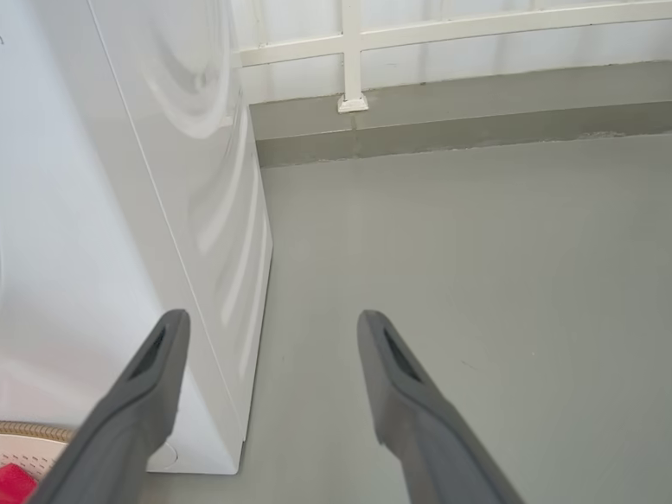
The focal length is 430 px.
Operator: distance from camera to the point at (491, 492), in m? Number only.
Robot: 0.062
Operator: Measure how much further back the point at (490, 189) is relative to the point at (98, 485). (Unit: m) Number only.
Robot: 0.874
Operator: How far from the point at (72, 417) is the point at (515, 84), in m? Number only.
Robot: 1.223
Operator: From this vantage point, how far off is the point at (207, 127), in m? Number only.
Robot: 0.408
Operator: Does the point at (72, 417) sit beyond the 0.2 meters mark from the camera? Write 1 for yes and 0 for no.
Robot: 1
